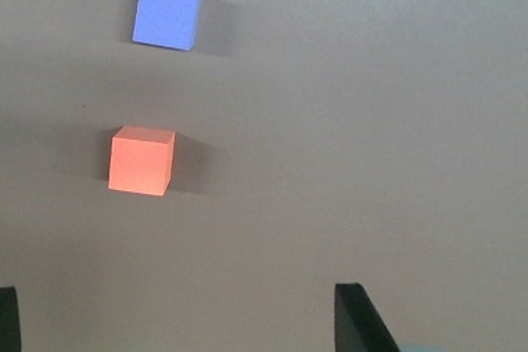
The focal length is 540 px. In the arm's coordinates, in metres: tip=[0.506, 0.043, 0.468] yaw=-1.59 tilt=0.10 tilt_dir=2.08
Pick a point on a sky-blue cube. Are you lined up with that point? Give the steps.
Sky-blue cube: pixel (168, 13)
Spot straight below the gripper: (233, 83)
Error right in the picture: about -0.066 m
Error up in the picture: about 0.083 m
Picture right, in the arm's axes = (cos(yaw), sin(yaw)) = (cos(-1.59), sin(-1.59)) = (-0.019, -1.000)
Picture up, in the arm's axes = (-sin(yaw), cos(yaw)) = (1.000, -0.019)
Move = error right * picture right + error up * picture up = -0.066 * (-0.019, -1.000) + 0.083 * (1.000, -0.019) = (0.084, 0.064) m
Goal = tip + move = (0.506, 0.043) + (0.084, 0.064) = (0.590, 0.107) m
Length of the move = sqrt(0.084^2 + 0.064^2) = 0.106 m
Lined up (within 0.02 m)? 0.106 >= 0.02, so no
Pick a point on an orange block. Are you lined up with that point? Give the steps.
Orange block: pixel (140, 148)
Spot straight below the gripper: (233, 83)
Error right in the picture: about -0.100 m
Error up in the picture: about -0.064 m
Picture right, in the arm's axes = (cos(yaw), sin(yaw)) = (cos(-1.59), sin(-1.59)) = (-0.019, -1.000)
Picture up, in the arm's axes = (-sin(yaw), cos(yaw)) = (1.000, -0.019)
Move = error right * picture right + error up * picture up = -0.100 * (-0.019, -1.000) + (-0.064) * (1.000, -0.019) = (-0.062, 0.101) m
Goal = tip + move = (0.506, 0.043) + (-0.062, 0.101) = (0.444, 0.144) m
Length of the move = sqrt((-0.062)^2 + 0.101^2) = 0.119 m
Lined up (within 0.02 m)? 0.119 >= 0.02, so no
